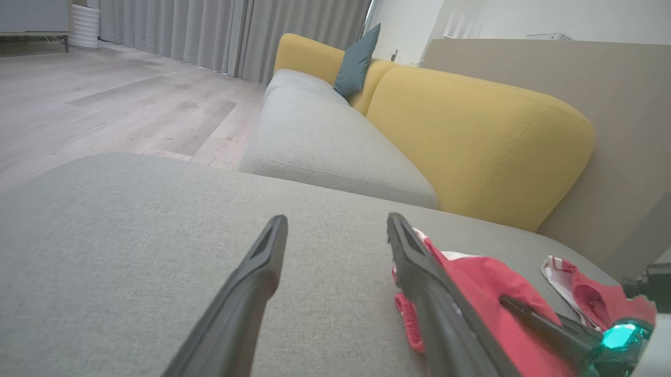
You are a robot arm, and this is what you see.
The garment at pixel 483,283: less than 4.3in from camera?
No

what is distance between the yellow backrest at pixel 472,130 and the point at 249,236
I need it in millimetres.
713mm

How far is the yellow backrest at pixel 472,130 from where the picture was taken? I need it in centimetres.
74.1cm

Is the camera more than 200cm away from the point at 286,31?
Yes

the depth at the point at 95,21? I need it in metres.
2.265m

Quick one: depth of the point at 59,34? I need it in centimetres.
191.5cm

